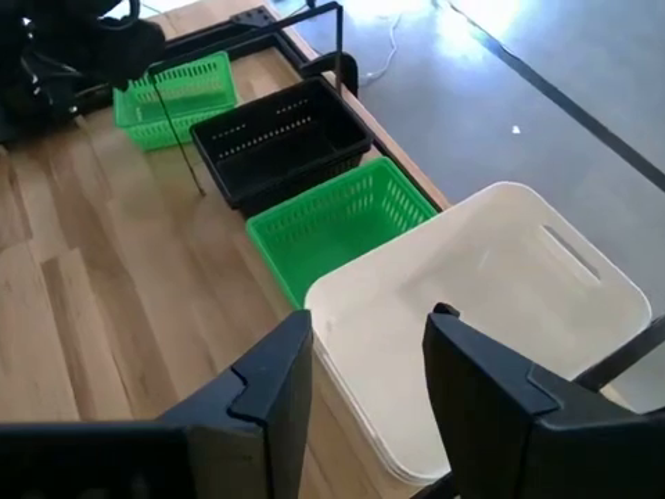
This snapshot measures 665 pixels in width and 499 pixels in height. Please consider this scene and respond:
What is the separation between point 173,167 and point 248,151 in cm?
13.0

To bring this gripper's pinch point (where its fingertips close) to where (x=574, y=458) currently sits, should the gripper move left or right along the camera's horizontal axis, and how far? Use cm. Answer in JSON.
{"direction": "right", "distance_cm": 1.8}

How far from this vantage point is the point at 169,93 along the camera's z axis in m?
0.64

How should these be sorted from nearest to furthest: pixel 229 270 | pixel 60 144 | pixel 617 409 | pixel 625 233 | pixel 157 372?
pixel 617 409
pixel 157 372
pixel 229 270
pixel 60 144
pixel 625 233

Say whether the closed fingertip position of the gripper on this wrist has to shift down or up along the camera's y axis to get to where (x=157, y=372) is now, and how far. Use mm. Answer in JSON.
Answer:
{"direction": "down", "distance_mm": 102}

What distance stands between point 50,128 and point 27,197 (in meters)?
0.12

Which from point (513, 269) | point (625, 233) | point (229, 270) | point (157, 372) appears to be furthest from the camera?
point (625, 233)

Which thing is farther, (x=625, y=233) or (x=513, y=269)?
(x=625, y=233)

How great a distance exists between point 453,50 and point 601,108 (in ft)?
2.39

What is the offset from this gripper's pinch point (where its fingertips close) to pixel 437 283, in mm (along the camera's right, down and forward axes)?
(88, 13, 314)

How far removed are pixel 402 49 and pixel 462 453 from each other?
7.872ft

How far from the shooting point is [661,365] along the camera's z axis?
4.411 feet

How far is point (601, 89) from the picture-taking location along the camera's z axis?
2037 mm

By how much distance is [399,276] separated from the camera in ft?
1.23

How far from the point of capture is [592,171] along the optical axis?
1.78 meters

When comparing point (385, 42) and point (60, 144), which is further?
point (385, 42)

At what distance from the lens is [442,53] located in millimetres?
2199

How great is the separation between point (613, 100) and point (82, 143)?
2.17 m

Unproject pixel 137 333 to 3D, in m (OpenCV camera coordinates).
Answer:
(-0.202, 0.087, 0.463)

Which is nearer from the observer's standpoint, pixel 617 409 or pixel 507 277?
pixel 617 409

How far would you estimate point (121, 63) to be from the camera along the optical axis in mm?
454

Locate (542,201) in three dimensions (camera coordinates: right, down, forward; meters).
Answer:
(0.156, -0.036, 0.334)

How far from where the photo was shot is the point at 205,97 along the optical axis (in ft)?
2.13

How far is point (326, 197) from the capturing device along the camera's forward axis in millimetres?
430

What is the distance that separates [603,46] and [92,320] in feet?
8.46

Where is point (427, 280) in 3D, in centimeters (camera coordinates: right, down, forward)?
(8.8, 2.9, 41.7)

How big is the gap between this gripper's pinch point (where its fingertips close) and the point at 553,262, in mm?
286
